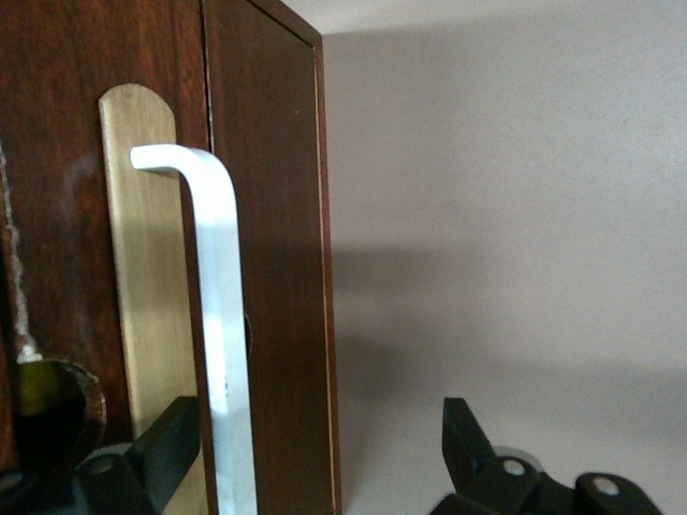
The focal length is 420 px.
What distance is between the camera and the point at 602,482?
0.317 ft

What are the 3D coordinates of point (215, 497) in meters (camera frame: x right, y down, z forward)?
(-0.056, 0.101, 0.176)

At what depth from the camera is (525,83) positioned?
228mm

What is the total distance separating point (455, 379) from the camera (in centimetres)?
26.5

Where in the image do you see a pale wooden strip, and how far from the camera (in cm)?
[146, 279], 14.4 cm

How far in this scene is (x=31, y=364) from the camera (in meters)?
0.12

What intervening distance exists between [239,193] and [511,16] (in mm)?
177

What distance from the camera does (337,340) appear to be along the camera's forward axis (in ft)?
0.97

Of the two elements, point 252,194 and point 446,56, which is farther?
point 446,56

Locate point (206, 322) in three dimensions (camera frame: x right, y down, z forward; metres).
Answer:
(-0.045, 0.019, 0.134)

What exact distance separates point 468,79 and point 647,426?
0.22 m

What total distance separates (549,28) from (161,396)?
257 millimetres

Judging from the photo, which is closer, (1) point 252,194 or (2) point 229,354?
(2) point 229,354

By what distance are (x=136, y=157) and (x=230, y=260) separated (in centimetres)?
4.6

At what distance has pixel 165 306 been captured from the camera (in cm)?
15.2

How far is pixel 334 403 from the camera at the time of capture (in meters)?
0.30

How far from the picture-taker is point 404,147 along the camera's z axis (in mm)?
260

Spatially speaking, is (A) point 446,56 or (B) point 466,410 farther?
(A) point 446,56
